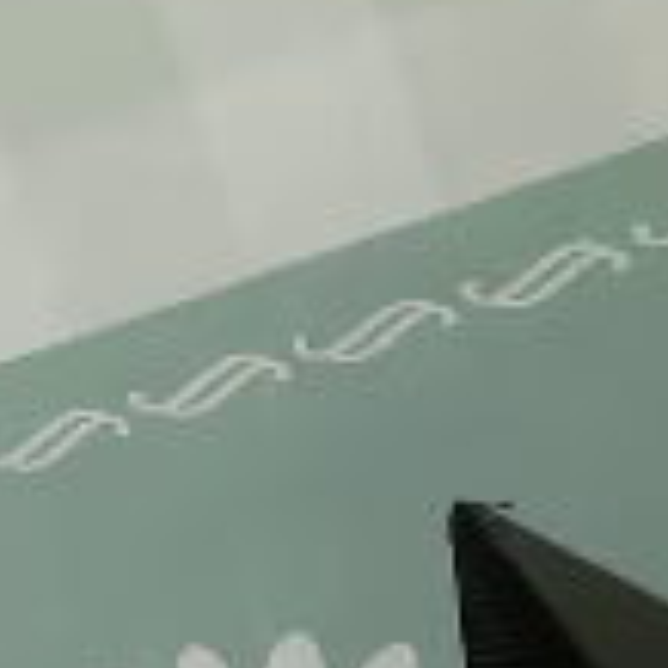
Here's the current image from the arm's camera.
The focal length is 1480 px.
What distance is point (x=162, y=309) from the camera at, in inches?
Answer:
11.8
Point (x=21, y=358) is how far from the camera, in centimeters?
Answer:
30.0
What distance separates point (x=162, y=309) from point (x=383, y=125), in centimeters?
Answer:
5.8
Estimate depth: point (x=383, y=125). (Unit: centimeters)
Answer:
29.1
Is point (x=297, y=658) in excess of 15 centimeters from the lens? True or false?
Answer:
True
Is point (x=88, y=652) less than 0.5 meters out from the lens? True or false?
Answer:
True
